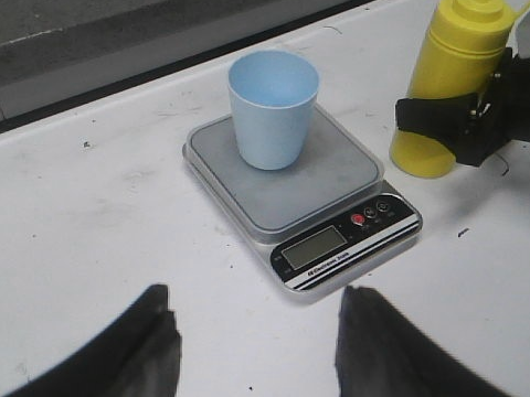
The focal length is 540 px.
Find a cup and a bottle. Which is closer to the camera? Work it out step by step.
Cup: pixel (272, 83), depth ≈ 46.3 cm
Bottle: pixel (474, 19), depth ≈ 40.7 cm
Compare the depths: 40.7 < 46.3
Answer: bottle
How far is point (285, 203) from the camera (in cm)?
45.6
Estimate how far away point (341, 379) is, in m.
0.124
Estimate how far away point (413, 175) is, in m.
0.534
